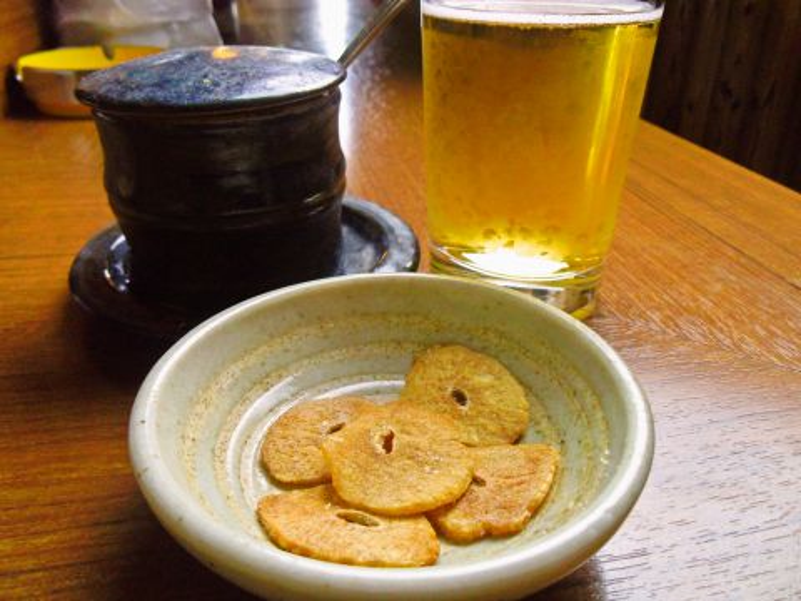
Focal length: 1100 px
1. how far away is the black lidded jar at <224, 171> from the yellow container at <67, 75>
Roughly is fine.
28 cm.
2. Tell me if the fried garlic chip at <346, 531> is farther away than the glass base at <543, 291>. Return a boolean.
False
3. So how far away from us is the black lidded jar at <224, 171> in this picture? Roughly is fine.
31 cm.
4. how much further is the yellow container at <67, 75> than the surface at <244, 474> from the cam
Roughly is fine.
29 cm.
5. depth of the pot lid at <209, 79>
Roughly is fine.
31 cm.
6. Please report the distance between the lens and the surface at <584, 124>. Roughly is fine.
32 cm.
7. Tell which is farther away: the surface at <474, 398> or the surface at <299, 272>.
The surface at <299, 272>.
